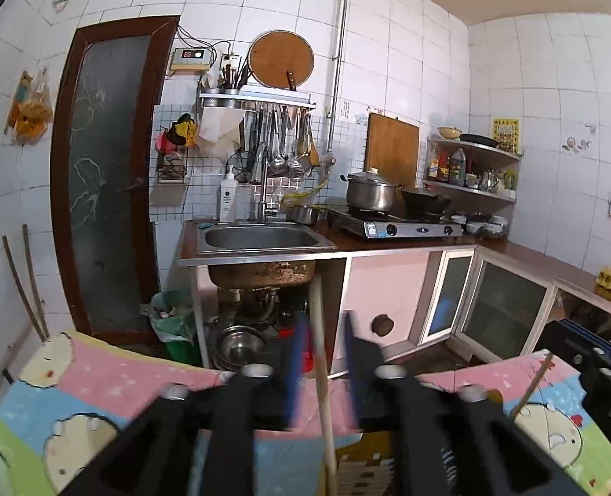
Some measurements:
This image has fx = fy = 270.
I'm trying to figure out if the point at (x=175, y=311) or the point at (x=421, y=106) is closer to the camera. Which? That's the point at (x=175, y=311).
The point at (x=381, y=473) — depth? Give it in centimeters. Roughly 14.7 cm.
I'd like to know which is nearer the camera: the point at (x=97, y=267) or the point at (x=372, y=155). The point at (x=97, y=267) is the nearer one.
Any idea how far the point at (x=142, y=244) is from the point at (x=421, y=106)? Give it in centimeters. It's about 198.6 cm.
